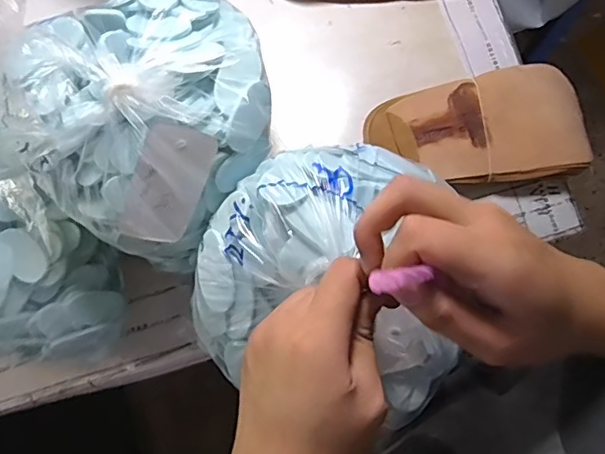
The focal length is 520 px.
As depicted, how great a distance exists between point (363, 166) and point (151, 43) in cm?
19.3

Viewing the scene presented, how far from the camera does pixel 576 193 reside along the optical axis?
1.436 meters

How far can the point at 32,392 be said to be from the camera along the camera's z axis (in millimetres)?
564

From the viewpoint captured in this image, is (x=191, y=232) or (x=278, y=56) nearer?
(x=191, y=232)

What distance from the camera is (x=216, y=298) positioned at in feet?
1.261

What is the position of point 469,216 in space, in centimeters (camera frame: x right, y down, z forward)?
(8.3, -0.6, 25.7)

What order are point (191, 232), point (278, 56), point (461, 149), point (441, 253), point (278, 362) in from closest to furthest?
point (441, 253) < point (278, 362) < point (191, 232) < point (461, 149) < point (278, 56)

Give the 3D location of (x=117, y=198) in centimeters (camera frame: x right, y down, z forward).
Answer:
(-14.3, -2.4, 40.6)

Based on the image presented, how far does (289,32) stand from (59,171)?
1.074 ft

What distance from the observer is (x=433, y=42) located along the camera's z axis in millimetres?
598

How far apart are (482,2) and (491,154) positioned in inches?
8.05

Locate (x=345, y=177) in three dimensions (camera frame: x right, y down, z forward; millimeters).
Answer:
(32, -38, 378)

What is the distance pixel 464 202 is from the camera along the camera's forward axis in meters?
0.264

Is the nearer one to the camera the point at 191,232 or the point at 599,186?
the point at 191,232

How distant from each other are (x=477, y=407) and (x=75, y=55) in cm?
37.8

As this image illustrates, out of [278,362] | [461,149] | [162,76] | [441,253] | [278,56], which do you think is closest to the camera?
[441,253]

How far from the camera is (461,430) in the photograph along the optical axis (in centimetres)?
34.3

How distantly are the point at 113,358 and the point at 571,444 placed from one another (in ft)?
1.416

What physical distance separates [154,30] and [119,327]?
0.296 m

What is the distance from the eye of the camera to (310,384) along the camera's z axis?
0.265m

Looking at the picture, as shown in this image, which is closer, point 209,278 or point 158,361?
point 209,278

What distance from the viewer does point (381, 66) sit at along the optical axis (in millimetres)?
588

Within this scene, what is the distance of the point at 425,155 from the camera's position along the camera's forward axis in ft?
1.800
